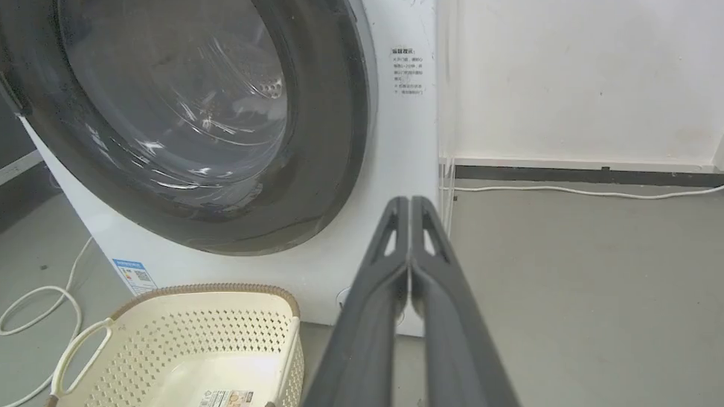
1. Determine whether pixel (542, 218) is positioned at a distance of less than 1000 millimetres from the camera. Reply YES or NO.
YES
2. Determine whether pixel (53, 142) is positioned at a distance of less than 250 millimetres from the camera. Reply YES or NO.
NO
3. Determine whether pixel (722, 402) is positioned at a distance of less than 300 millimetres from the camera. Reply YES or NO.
NO
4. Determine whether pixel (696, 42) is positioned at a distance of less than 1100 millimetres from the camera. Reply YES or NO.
YES
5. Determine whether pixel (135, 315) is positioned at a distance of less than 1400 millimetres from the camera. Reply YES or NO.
YES
